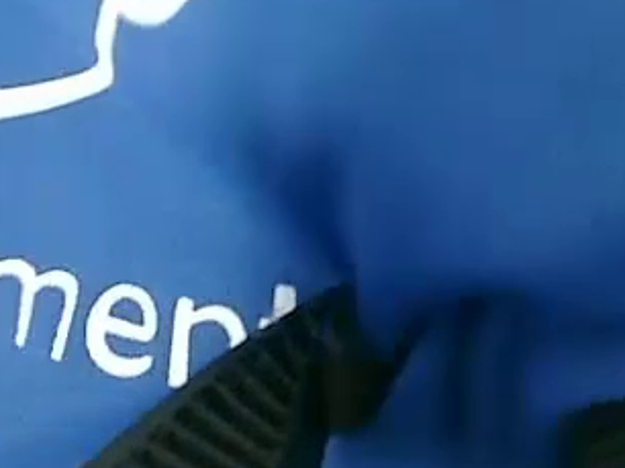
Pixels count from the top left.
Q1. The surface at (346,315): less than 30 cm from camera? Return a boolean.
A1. True

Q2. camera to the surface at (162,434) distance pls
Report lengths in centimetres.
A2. 10.3 cm.

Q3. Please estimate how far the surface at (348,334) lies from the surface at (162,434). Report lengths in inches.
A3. 1.3 in.

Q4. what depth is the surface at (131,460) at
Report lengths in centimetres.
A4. 9.9 cm.

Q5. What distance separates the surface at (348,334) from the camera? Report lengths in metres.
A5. 0.126 m.

